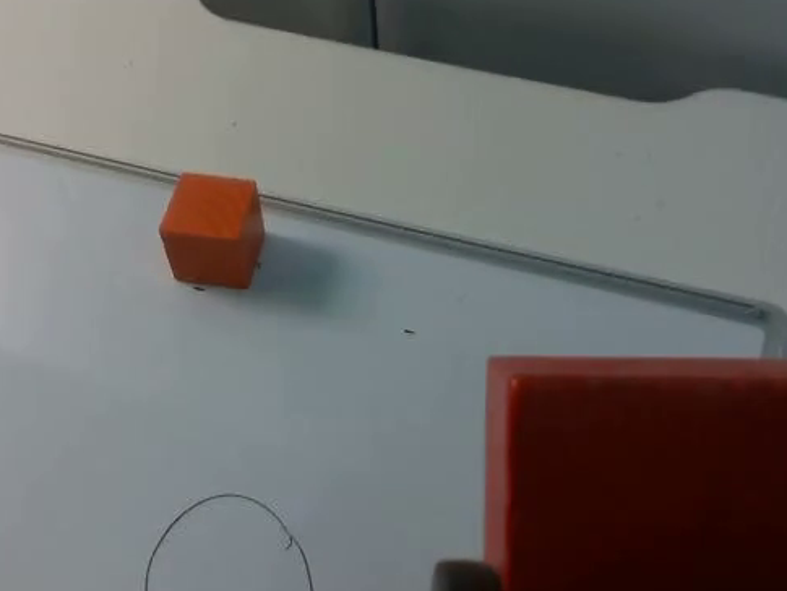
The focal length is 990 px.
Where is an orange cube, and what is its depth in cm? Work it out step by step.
Position in the image: (211, 228)
Edge pixels: (205, 283), (218, 178)
Size in pixels = √((218 − 205)² + (283 − 178)²) = 106 px
Physical size ≈ 6.5 cm
Depth = focal length × physical size ÷ size in pixels = 990 × 6.5 ÷ 106 = 60.7 cm
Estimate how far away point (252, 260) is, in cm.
62.2
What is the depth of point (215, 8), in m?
0.867
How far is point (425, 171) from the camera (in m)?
0.675
